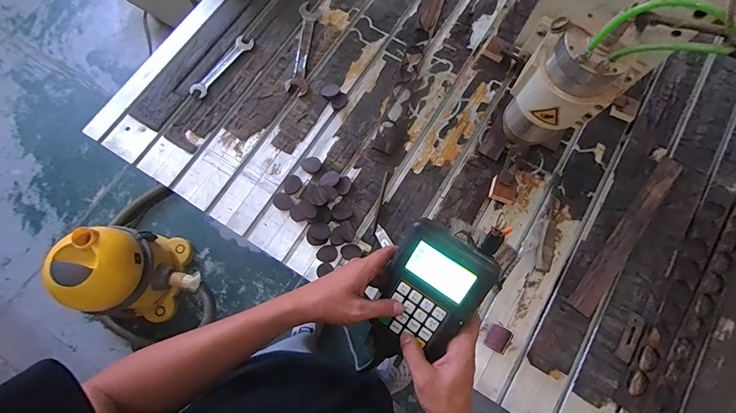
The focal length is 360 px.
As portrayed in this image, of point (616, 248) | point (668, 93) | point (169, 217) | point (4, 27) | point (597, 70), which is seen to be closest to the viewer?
point (597, 70)

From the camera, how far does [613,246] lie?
0.764 metres

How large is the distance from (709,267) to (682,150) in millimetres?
269

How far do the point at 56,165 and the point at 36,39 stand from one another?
2.312ft

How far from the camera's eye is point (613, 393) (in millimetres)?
696

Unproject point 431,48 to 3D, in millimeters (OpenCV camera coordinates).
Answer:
(154, -385, 882)

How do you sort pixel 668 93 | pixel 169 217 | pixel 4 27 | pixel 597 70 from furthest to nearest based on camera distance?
pixel 4 27 > pixel 169 217 > pixel 668 93 > pixel 597 70

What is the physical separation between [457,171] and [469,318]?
0.455 meters

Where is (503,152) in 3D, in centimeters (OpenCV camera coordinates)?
(30.1, -12.2, 80.8)

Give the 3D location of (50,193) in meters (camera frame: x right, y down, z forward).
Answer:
(-1.367, -0.057, 1.559)

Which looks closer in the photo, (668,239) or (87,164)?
(668,239)

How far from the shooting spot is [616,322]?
2.392 ft

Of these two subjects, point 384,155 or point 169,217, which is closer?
point 384,155

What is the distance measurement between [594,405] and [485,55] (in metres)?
0.790

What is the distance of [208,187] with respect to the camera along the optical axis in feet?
2.584

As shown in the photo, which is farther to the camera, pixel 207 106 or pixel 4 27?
pixel 4 27

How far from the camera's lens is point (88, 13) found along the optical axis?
1786 millimetres

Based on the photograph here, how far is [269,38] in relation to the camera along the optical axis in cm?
88.4

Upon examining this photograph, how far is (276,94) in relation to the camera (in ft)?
2.777

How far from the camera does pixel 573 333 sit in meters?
0.730

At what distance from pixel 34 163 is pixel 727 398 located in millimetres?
2395

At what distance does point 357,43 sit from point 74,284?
108.9 centimetres

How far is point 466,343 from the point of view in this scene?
395 mm
